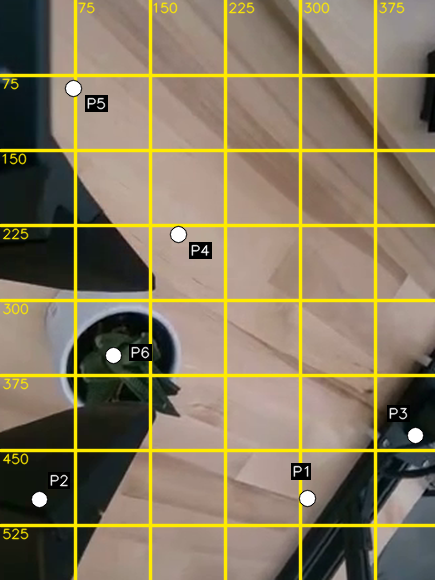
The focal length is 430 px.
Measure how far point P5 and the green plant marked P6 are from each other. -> 165 mm.
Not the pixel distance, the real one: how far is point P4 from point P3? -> 391 mm.
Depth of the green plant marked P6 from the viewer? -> 243 mm.
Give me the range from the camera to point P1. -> 504 mm.
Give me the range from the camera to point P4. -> 327 mm.
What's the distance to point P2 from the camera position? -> 60 mm.
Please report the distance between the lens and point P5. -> 266 mm.
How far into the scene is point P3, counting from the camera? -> 513 mm.
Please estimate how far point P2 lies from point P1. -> 513 mm.
